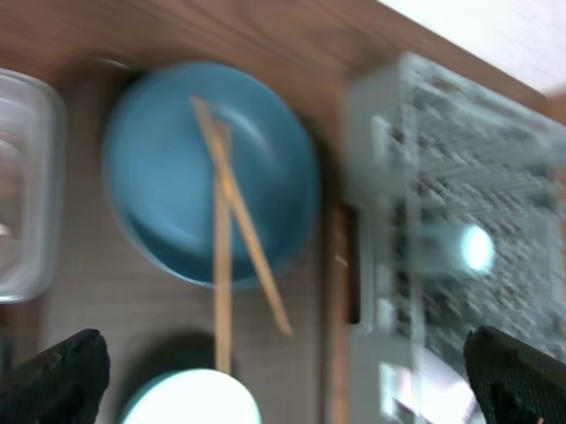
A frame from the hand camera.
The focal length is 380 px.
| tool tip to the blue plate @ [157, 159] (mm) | 296 |
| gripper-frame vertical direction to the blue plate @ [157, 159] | down |
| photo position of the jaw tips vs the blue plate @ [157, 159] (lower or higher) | lower |
